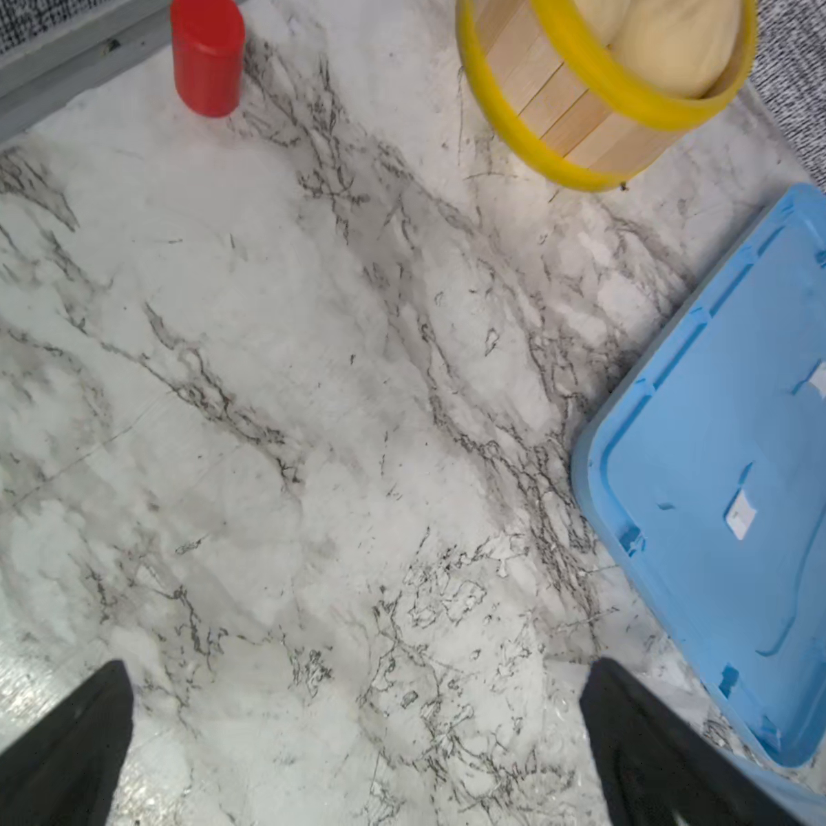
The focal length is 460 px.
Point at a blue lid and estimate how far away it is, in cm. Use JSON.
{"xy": [760, 451], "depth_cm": 31.7}
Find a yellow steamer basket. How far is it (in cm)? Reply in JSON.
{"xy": [577, 115], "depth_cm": 24.9}
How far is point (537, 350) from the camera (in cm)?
27.1
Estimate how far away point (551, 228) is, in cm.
28.5
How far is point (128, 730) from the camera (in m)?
0.095
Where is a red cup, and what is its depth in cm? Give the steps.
Location: (210, 32)
Edge pixels: (173, 58), (242, 58)
Span in pixels = 242 - 173 = 69 px
Actual span ~ 3.0 cm
Distance = focal length * actual span / span in pixels = 460 * 3.0 / 69 = 20.0 cm
